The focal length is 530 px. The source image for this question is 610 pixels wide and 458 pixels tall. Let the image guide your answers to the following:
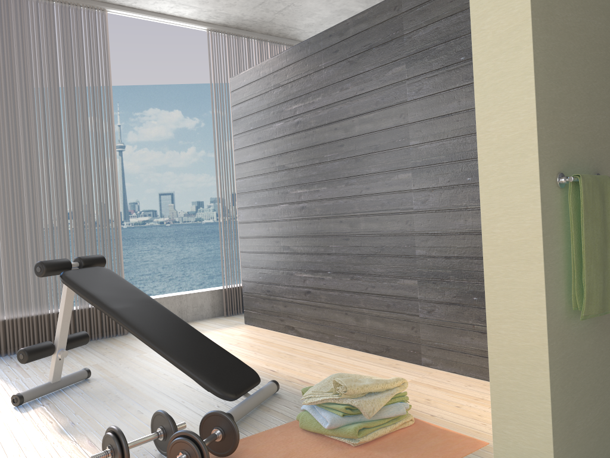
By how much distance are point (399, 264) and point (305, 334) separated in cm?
112

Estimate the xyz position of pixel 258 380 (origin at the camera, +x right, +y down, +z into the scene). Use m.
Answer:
(-0.23, 0.74, 2.59)

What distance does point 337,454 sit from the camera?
77.4 inches

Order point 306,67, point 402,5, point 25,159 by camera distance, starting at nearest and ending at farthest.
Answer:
1. point 402,5
2. point 306,67
3. point 25,159

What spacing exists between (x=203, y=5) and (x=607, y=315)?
13.2 ft

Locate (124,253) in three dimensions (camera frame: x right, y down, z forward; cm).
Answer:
(-1119, 153, 3270)

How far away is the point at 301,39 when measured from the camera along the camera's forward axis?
5522mm

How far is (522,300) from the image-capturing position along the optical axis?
1.57 m

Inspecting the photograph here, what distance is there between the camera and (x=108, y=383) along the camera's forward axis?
10.0ft

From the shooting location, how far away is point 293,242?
156 inches

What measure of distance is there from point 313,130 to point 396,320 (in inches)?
56.5

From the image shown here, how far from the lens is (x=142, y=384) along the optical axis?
2995 mm

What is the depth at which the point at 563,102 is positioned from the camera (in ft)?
5.26

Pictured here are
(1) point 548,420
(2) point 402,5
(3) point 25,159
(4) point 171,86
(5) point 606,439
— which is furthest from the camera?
(4) point 171,86

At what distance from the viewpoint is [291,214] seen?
3981 mm

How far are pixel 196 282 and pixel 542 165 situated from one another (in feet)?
108

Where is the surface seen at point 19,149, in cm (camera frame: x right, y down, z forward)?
(-216, -60, 400)

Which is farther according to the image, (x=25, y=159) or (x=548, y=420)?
(x=25, y=159)

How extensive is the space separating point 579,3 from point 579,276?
86 centimetres

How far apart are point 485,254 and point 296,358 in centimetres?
197

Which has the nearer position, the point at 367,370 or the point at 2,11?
the point at 367,370

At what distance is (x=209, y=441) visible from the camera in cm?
192

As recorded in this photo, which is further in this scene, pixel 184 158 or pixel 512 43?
pixel 184 158
